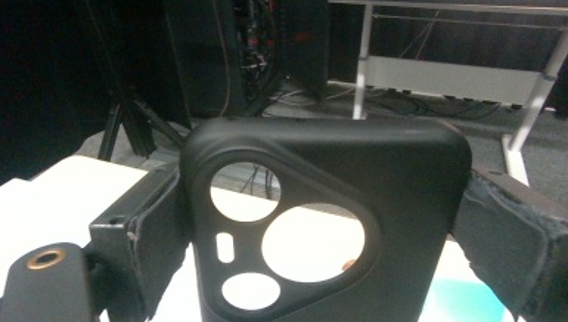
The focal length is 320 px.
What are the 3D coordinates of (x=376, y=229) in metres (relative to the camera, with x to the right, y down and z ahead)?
(0.025, 0.018, 0.086)

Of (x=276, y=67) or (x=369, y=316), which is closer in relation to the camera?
(x=369, y=316)

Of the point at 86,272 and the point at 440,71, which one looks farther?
the point at 440,71

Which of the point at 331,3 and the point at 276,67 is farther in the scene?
the point at 276,67

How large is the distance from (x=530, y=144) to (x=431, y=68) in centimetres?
67.1

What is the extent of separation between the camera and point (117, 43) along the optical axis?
1.30m

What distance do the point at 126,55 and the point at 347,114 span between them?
1.16m

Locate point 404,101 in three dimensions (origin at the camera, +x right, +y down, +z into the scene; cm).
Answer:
(74.0, -36.5, 194.5)

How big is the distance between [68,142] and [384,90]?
1.75 m

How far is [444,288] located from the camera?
33.8cm

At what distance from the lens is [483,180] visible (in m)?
0.08

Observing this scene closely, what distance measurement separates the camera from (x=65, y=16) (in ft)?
3.98

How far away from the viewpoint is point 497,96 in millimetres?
1408

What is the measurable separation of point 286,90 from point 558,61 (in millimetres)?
1372

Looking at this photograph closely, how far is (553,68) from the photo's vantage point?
122.0 centimetres

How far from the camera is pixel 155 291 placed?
2.88 inches

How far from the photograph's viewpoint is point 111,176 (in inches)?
21.17

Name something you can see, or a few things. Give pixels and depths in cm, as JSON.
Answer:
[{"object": "phone case", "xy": [323, 228], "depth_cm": 43.6}]
